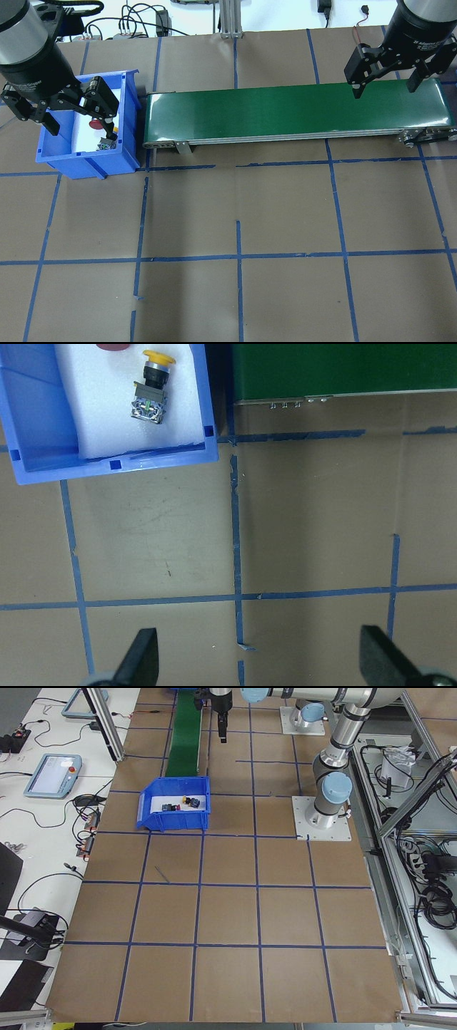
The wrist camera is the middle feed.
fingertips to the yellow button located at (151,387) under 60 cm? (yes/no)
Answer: Yes.
